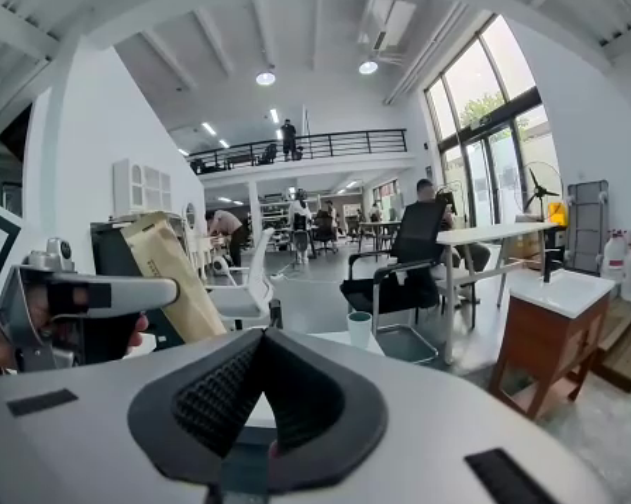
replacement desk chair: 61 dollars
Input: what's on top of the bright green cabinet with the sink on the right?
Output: the cabinet is actually reddish brown, with a white sink top and a dark faucet
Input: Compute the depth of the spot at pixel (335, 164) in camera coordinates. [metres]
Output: 6.17 m.
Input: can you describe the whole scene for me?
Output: it's a high-ceilinged indoor workspace with white walls, tall windows on the right and a railed balcony at the back. several people are standing or sitting around, with office chairs and tables spread across the floor. a dark-edged gripper opening fills the bottom of the view.
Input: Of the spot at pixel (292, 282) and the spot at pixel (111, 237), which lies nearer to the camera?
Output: The spot at pixel (111, 237).
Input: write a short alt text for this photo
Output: a wide-angle view from a gripper of a bright, open workspace with people, chairs and tables.
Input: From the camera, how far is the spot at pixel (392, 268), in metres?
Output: 1.09 m.
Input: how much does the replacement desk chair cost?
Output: the replacement desk chair costs 61 dollars.
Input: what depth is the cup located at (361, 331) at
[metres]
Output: 0.69 m.
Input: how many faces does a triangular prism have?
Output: five faces
